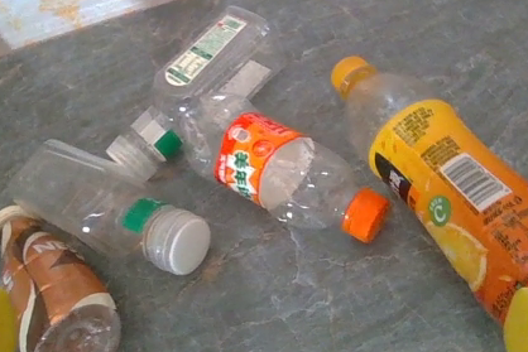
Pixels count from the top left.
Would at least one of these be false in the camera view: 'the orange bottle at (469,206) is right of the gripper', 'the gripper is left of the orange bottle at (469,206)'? No.
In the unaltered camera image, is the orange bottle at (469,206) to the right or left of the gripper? Right.
